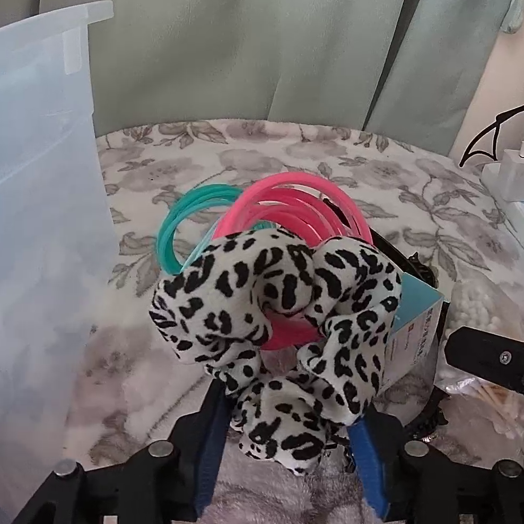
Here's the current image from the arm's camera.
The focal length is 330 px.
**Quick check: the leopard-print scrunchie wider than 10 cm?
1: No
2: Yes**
1: No

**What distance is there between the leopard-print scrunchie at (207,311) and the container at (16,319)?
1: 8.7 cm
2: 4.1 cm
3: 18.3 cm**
1: 8.7 cm

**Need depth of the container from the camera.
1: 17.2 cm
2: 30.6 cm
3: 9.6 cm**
3: 9.6 cm

